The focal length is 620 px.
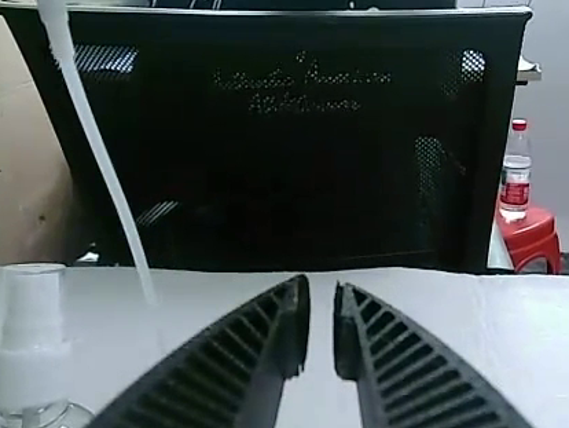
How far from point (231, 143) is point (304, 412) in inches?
12.37

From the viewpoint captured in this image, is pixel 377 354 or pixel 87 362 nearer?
pixel 377 354

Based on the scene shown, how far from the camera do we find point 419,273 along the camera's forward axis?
49.4cm

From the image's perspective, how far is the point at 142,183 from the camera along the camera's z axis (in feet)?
2.15

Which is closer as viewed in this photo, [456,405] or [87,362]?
[456,405]

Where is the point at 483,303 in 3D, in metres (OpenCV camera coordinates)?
(0.147, 0.066, 0.450)

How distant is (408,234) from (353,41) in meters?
0.22

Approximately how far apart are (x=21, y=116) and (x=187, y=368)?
4.550 feet

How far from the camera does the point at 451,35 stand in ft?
1.64

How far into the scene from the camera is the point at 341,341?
0.417ft

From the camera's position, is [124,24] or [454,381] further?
[124,24]

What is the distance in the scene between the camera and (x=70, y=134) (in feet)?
2.10

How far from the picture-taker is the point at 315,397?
365mm

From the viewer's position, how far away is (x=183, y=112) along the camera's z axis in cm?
59.2

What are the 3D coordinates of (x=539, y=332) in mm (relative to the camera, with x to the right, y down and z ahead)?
(175, 82, 415)

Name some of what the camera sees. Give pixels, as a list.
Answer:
- thin white dip tube (91, 139)

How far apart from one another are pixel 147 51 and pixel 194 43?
0.04 meters

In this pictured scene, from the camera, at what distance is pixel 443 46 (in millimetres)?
508
